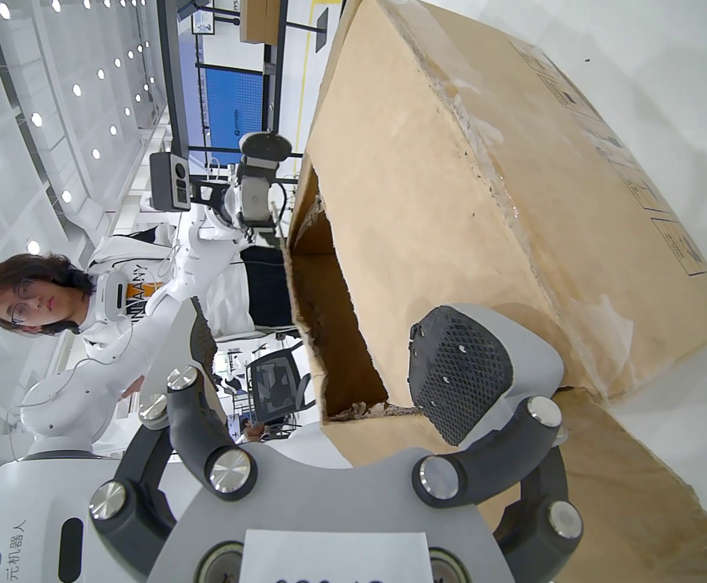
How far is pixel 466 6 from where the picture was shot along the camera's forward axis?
0.27 m

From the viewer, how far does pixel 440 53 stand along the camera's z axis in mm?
131

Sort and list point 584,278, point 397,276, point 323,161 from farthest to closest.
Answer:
point 323,161
point 397,276
point 584,278

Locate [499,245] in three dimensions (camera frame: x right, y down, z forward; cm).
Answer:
(5.6, -1.7, 11.2)

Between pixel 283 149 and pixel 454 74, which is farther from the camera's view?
pixel 283 149

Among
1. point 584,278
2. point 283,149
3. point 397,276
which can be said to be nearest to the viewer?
point 584,278

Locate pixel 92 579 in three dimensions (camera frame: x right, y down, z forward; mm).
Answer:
(-292, 326, 276)

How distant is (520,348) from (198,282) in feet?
1.95

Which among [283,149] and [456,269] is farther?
[283,149]

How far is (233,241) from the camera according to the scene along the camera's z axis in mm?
524

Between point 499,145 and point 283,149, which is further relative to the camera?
point 283,149

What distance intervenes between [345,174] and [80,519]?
1.643 feet

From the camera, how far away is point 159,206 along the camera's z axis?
315 mm

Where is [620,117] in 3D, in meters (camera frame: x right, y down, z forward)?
(0.179, -0.116, 0.177)

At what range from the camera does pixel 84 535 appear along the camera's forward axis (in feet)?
0.99

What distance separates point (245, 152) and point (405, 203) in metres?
0.27

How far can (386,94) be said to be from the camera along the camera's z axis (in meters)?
0.14

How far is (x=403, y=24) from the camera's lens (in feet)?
0.43

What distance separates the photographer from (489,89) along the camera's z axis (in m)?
0.13

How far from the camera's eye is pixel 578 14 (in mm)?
185

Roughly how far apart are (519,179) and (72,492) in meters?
0.57

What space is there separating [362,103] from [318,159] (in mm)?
80

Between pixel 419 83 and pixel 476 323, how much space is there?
121 millimetres
